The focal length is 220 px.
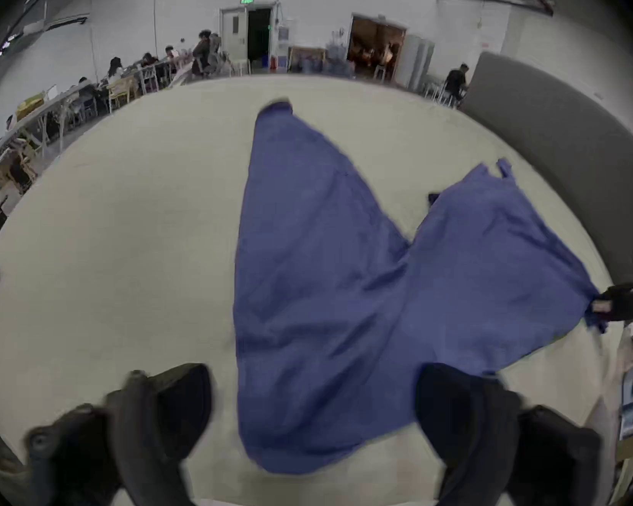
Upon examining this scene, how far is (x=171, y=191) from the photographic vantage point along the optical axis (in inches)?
6.95

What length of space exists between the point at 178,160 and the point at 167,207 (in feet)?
0.279

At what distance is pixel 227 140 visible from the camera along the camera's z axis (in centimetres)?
24.0

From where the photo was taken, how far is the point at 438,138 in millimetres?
343

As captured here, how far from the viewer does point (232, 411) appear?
0.329 feet

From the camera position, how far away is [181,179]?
18.8cm

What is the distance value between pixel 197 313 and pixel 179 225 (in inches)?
3.12

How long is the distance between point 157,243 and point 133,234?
0.033 meters

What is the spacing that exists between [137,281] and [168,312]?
0.131ft

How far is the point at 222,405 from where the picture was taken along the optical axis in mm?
100

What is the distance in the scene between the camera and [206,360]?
0.106 metres

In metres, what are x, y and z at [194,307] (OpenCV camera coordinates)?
(-0.077, 0.033, 0.120)

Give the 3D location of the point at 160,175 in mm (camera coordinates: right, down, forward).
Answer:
(-171, -88, 190)

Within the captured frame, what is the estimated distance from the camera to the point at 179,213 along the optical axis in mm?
161

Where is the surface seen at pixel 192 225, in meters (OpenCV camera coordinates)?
(-0.098, -0.023, 0.154)

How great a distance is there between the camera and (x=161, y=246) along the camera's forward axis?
141mm

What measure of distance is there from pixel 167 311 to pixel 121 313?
0.041m
